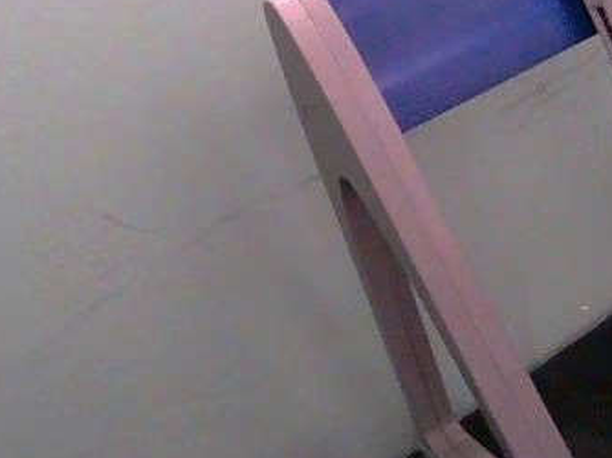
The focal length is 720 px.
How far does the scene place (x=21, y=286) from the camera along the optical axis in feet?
1.238

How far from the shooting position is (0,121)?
13.94 inches

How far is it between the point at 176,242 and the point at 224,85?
0.086 meters

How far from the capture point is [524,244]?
0.433 metres

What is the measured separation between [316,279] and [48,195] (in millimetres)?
147

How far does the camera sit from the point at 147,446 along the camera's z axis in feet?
1.363

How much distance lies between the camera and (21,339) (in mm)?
385

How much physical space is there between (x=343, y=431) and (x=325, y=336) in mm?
62

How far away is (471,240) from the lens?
0.423 meters

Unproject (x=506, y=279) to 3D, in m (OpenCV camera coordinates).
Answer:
(0.122, 0.031, 0.434)

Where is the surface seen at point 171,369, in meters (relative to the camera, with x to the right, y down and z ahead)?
(-0.072, 0.075, 0.407)

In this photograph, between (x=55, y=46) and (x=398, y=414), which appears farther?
(x=398, y=414)

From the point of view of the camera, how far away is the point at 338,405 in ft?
1.430

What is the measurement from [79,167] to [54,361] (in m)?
0.102

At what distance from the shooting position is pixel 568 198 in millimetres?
436

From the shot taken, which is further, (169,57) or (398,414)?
(398,414)

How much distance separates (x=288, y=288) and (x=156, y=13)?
0.163m

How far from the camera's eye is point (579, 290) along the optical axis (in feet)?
1.467

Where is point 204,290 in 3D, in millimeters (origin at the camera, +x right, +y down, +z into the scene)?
(-54, 32, 400)

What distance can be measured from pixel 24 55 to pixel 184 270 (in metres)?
0.133

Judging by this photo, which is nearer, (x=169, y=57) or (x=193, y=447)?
(x=169, y=57)
